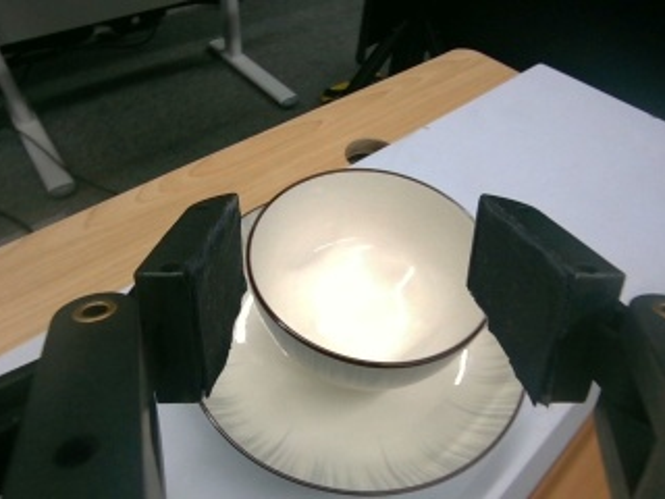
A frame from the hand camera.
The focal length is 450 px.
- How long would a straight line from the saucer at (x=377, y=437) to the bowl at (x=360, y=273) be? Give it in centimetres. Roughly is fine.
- About 10 centimeters.
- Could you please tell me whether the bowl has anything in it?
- No, it's empty.
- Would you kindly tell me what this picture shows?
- A cream bowl with a dark rim rests on a matching plate on a white surface over a wooden table, with two dark gripper fingers on either side.
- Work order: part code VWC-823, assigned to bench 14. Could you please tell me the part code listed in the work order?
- The part code is VWC-823.
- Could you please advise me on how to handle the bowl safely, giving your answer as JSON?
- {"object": "bowl", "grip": "hold the rim or opposite sides gently but securely", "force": "light to moderate", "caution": "it looks breakable and glossy, so avoid squeezing hard, knocking or dropping it"}
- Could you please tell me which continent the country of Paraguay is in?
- Paraguay is in South America.
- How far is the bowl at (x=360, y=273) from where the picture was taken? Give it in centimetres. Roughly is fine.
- About 28 centimeters.
